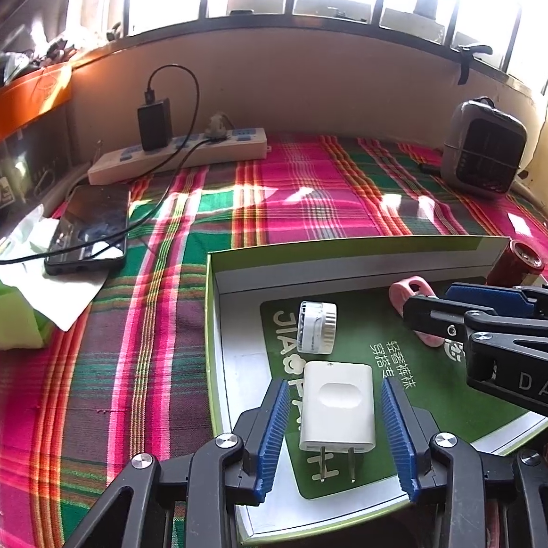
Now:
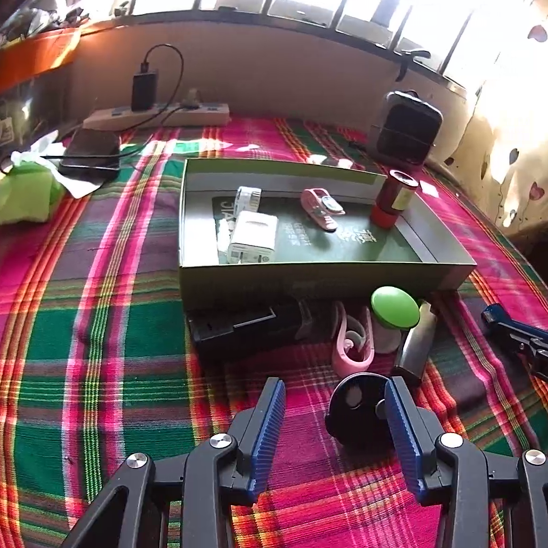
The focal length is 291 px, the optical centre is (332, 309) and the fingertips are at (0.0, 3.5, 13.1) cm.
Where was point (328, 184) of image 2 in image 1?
[419, 259]
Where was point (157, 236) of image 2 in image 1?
[185, 392]
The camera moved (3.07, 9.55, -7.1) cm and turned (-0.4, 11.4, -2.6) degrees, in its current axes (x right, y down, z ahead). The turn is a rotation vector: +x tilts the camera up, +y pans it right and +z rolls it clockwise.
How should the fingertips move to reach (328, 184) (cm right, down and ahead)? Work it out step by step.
Same point in image 1: (419, 259)
Lens distortion: too large to triangulate
Estimated depth: about 28.7 cm
Right of the camera: about -0.5 cm
Down from the camera: about -13.3 cm
From the fingertips = (right, down, depth) - fingertips = (-0.5, -13.3, 28.7) - (0.0, 3.5, 13.1) = (-0.5, -16.8, 15.6) cm
Is that point where the fingertips would close? no
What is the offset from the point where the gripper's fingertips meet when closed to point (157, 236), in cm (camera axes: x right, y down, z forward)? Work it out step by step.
Same point in image 1: (185, 392)
Lens distortion: too large to triangulate
Estimated depth: about 18.9 cm
Right of the camera: about -13.5 cm
Down from the camera: about -5.7 cm
From the fingertips = (right, down, depth) - fingertips = (-13.5, -5.7, 18.9) - (0.0, 3.5, 13.1) = (-13.5, -9.2, 5.8) cm
Is that point where the fingertips would close? no
